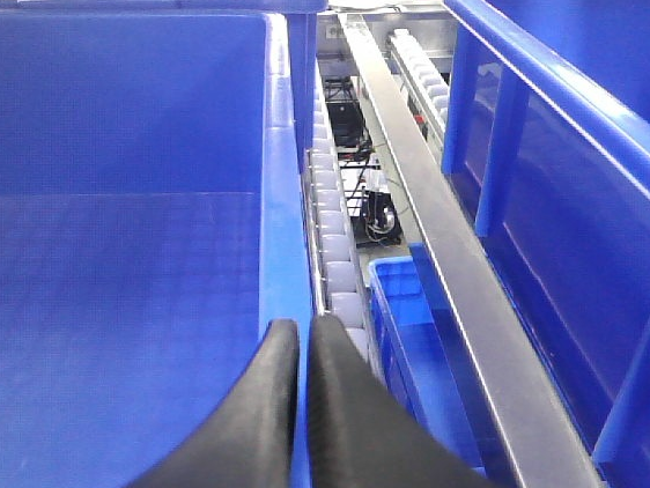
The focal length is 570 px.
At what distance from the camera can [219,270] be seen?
1.402 ft

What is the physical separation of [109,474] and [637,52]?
0.513 metres

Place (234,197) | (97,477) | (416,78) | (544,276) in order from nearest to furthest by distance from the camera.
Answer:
(97,477) → (544,276) → (234,197) → (416,78)

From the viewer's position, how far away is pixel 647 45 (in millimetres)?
494

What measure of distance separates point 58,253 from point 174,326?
0.418 feet

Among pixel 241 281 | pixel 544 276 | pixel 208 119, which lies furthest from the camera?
pixel 208 119

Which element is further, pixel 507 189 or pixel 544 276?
pixel 507 189

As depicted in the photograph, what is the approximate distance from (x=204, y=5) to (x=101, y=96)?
10.8cm

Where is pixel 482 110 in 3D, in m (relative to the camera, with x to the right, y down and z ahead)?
(0.126, -0.107, 0.458)

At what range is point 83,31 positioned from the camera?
16.14 inches

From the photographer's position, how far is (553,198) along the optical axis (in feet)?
1.154

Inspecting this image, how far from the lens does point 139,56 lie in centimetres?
42.4

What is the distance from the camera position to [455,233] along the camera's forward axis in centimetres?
39.7

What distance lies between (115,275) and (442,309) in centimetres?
23.4

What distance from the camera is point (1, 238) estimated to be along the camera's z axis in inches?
17.61

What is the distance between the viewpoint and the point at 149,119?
45.6cm

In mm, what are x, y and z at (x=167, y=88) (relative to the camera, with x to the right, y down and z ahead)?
(-124, -122, 440)

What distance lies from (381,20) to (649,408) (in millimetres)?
835

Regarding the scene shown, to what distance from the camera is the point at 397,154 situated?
48.9cm

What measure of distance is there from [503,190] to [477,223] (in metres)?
0.046

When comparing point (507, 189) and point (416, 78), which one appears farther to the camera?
point (416, 78)

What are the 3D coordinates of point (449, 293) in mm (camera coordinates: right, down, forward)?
(75, 30, 352)
